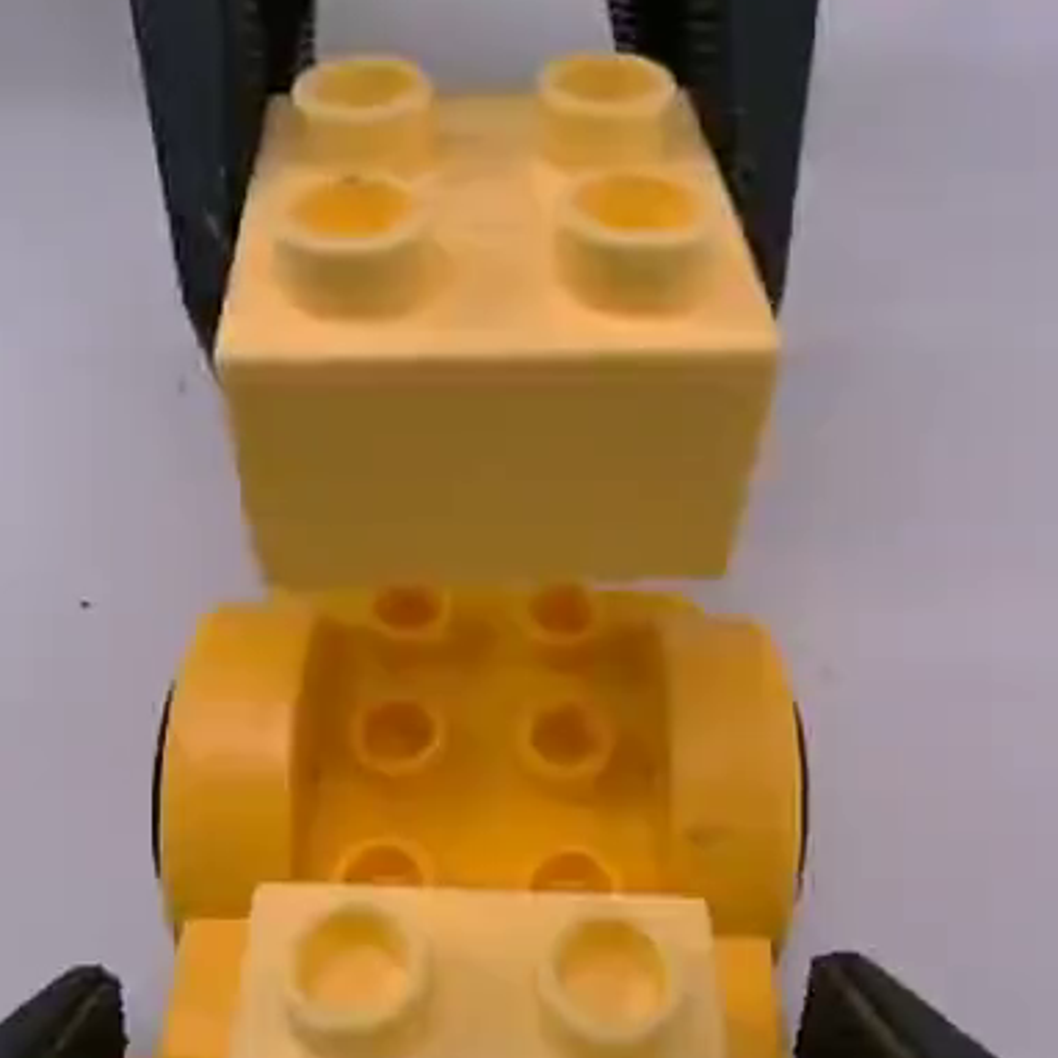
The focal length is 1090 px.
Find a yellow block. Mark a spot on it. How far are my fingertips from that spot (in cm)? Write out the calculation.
Where the fingertips would meet: pixel (472, 1023), depth ≈ 9.5 cm
Yellow block: pixel (396, 736), depth ≈ 10.3 cm
Forward = object depth - fingertip depth = 10.3 - 9.5 = 0.8 cm
Right of the fingertips ≈ -0.7 cm
Down from the fingertips ≈ -2.4 cm
Straight-line distance = √(forward² + right² + down²) = √(0.8² + (-0.7)² + (-2.4)²) = 2.6 cm
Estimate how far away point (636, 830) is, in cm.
9.8
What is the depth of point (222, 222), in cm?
7.5
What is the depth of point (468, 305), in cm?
6.5
